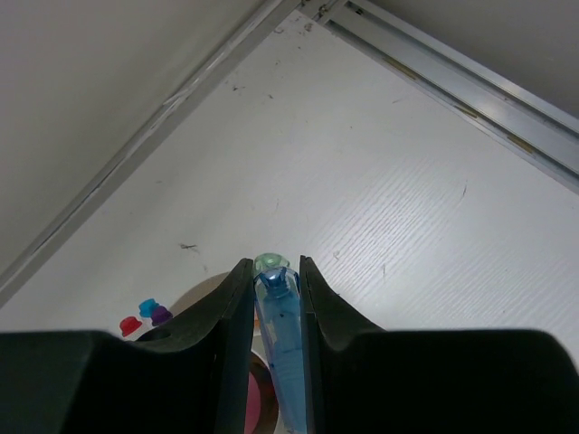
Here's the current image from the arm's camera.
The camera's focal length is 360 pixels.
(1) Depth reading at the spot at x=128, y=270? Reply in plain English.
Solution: The scene depth at the spot at x=128, y=270 is 0.364 meters.
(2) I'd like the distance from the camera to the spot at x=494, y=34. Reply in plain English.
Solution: The spot at x=494, y=34 appears at a camera distance of 0.315 meters.
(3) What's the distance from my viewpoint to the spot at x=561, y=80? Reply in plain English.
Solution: From the lens, the spot at x=561, y=80 is about 0.298 meters away.
